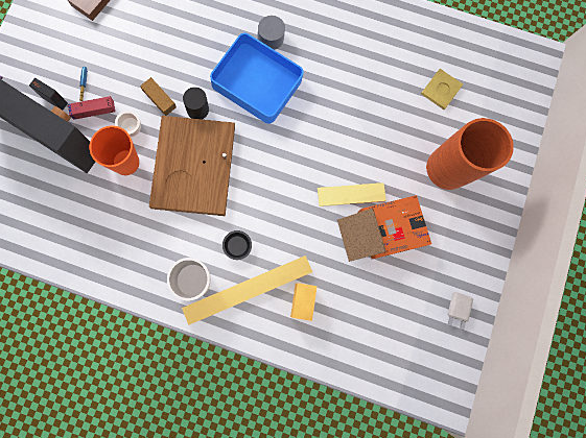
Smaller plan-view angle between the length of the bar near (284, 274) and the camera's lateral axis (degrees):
24
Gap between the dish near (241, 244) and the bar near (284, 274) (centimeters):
3.8
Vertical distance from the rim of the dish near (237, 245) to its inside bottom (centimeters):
1.3
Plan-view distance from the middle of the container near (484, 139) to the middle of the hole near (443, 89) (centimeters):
15.5
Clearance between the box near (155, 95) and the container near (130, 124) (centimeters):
4.1
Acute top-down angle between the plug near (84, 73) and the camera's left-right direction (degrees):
89
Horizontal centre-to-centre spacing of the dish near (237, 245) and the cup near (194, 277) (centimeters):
10.1
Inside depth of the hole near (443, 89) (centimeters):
0.4
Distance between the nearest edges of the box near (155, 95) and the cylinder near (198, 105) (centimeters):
2.0
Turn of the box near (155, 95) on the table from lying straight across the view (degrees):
47
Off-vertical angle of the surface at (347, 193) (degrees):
90
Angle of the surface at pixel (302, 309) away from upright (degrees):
90
